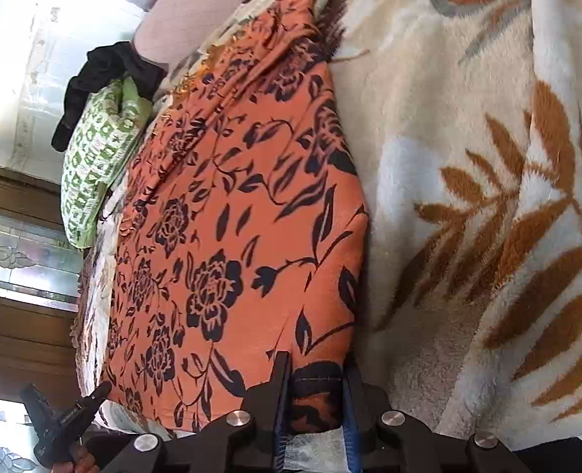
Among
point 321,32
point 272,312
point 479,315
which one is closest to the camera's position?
point 479,315

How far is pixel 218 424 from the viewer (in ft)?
0.23

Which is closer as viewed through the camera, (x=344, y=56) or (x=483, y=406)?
(x=483, y=406)

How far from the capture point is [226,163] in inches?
11.16

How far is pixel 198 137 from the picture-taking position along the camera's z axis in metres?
0.36

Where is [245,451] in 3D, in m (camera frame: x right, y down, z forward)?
(-0.013, 0.056, 0.065)

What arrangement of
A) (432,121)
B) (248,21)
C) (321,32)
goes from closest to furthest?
(432,121) < (321,32) < (248,21)

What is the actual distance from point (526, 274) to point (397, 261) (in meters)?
0.06

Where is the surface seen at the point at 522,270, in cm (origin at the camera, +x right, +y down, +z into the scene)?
(7.7, 0.9, 8.0)

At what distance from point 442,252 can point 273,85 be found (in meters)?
0.23

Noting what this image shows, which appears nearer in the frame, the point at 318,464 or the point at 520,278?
the point at 520,278

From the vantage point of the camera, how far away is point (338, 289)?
0.401 feet

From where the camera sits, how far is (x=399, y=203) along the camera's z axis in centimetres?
13.8

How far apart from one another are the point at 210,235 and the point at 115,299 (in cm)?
31.8

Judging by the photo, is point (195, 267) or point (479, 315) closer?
point (479, 315)

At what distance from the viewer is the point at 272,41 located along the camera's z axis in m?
0.30

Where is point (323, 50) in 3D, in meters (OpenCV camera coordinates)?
(0.026, -0.168, 0.236)

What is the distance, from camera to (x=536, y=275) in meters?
0.08

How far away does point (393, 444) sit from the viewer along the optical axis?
0.06 m

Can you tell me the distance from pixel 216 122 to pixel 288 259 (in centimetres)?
22.5

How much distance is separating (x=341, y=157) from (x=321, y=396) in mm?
127

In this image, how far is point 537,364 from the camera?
0.07 m

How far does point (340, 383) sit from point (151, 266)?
1.055ft
